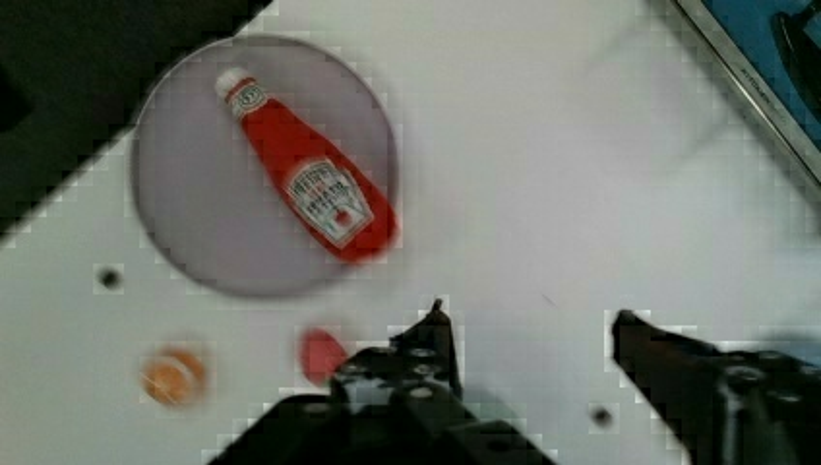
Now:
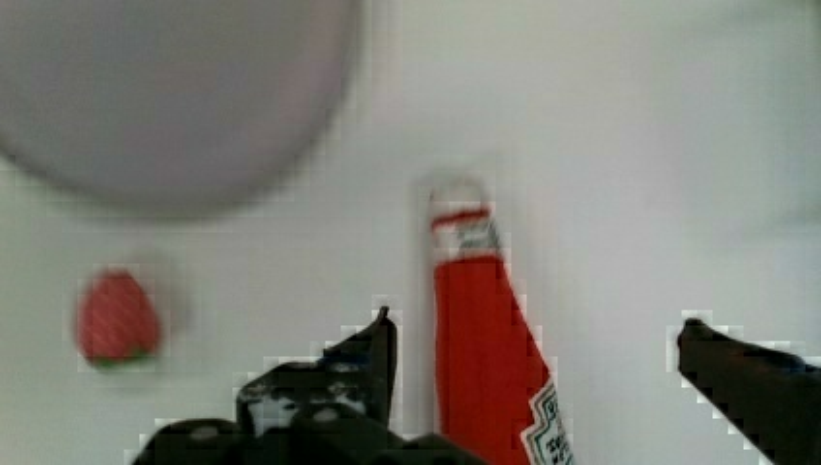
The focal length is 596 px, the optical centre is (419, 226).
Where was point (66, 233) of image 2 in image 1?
[166, 287]
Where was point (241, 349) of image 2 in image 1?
[289, 309]
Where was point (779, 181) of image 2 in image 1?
[535, 100]
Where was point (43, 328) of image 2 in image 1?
[174, 345]
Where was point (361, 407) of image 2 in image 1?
on the gripper
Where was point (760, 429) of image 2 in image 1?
on the gripper
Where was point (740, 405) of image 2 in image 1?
on the gripper
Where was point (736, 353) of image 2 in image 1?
on the gripper
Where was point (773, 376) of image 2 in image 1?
on the gripper
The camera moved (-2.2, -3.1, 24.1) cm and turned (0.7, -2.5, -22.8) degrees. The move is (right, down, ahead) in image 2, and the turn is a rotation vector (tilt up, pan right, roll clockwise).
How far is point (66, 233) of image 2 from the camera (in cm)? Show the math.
Match in image 1: (166, 287)
Lens distortion: small
Corrected for the turn = (166, 287) rotated by (-0.7, 2.5, 22.8) degrees = (190, 197)
Disparity in x = 190 - 66 = 124 px
Pixels from centre = 190 - 419 = -229 px
Depth = (focal length · move right - pixels from centre · move ahead) / disparity = (596 · (-2.2) - (-229) · 24.1) / 124 = (-1311.2 - (-5518.9)) / 124 = 4207.7 / 124 = 33.9 cm
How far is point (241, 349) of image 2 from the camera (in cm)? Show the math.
Match in image 1: (289, 309)
Lens distortion: small
Corrected for the turn = (289, 309) rotated by (-0.7, 2.5, 22.8) degrees = (292, 264)
Disparity in y = 264 - 349 = -85 px
Pixels from centre = 264 - 226 = 38 px
Depth = (focal length · move down - pixels from centre · move ahead) / disparity = (596 · (-3.1) - 38 · 24.1) / (-85) = (-1847.6 - 915.8) / (-85) = -2763.4 / (-85) = 32.5 cm
